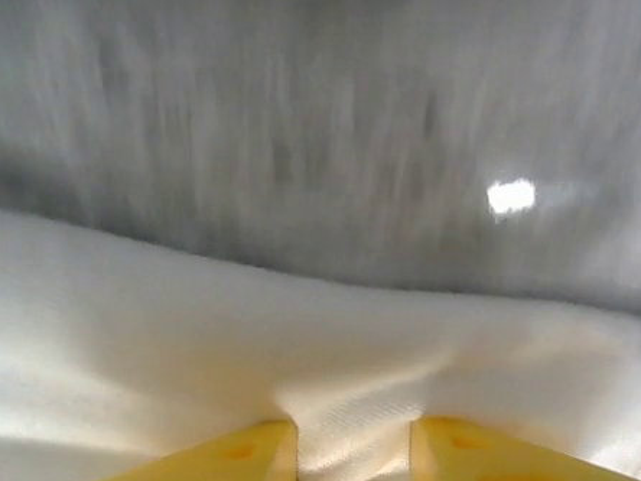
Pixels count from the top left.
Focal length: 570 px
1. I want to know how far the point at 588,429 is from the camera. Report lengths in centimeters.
9cm
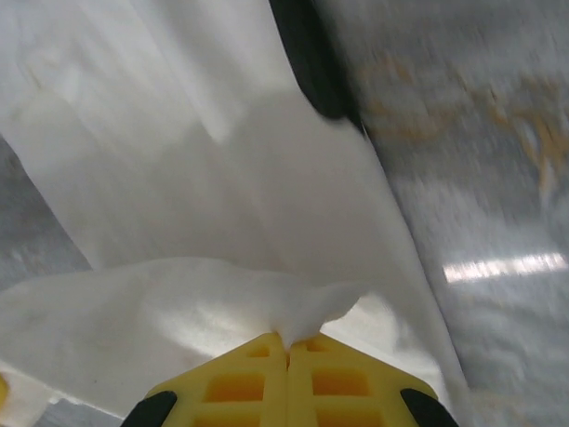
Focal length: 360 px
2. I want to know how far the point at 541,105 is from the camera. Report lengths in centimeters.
12cm
